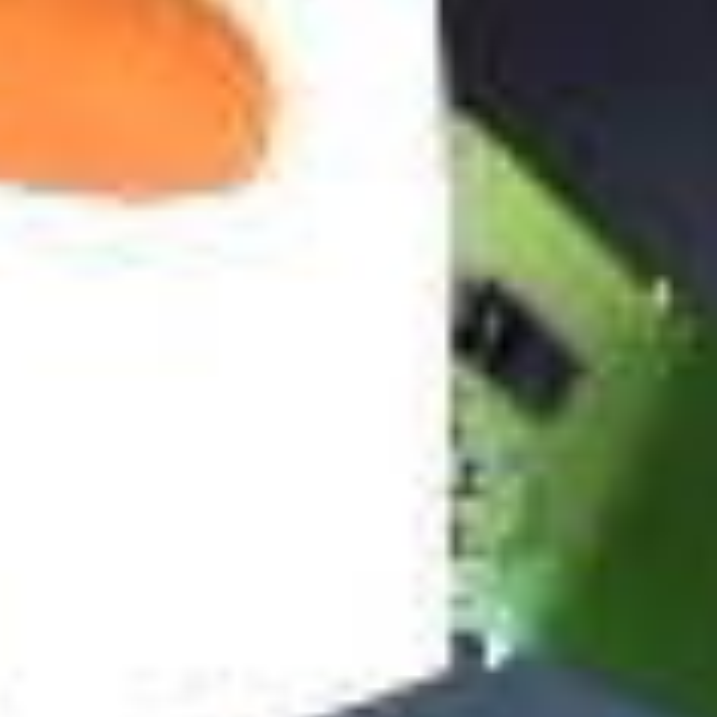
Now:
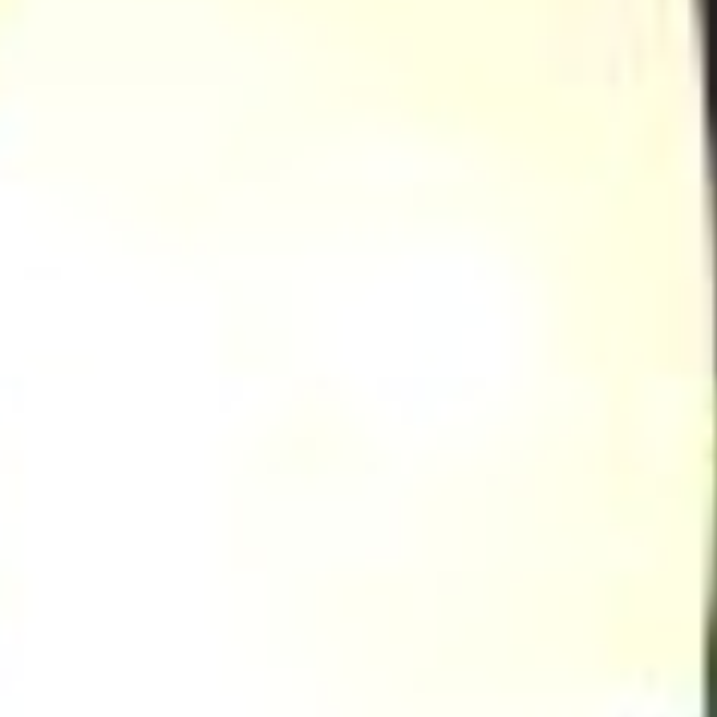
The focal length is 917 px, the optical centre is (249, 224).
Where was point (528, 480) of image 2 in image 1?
[334, 179]
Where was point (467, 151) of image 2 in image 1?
[315, 90]
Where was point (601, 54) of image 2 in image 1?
[361, 63]
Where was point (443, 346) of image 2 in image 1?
[308, 139]
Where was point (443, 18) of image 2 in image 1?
[309, 56]
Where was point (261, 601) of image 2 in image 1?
[261, 196]
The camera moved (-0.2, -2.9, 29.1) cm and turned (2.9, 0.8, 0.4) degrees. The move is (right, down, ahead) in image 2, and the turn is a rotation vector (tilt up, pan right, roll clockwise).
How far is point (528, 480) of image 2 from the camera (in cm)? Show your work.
Same point in image 1: (334, 179)
Lens distortion: too large to triangulate
Depth by eye ~ 10.2 cm
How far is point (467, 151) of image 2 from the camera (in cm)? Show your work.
Same point in image 1: (315, 90)
Lens distortion: small
Without the rotation = (315, 90) rotated by (-2.9, -0.8, -0.4) degrees = (301, 137)
Shift in x = 301 - 467 = -166 px
Pixels from centre = 301 - 249 = 52 px
Depth = (focal length * move right - pixels from centre * move ahead) / shift = (917 * (-0.2) - 52 * 29.1) / (-166) = (-183.4 - 1513.2) / (-166) = -1696.6 / (-166) = 10.2 cm
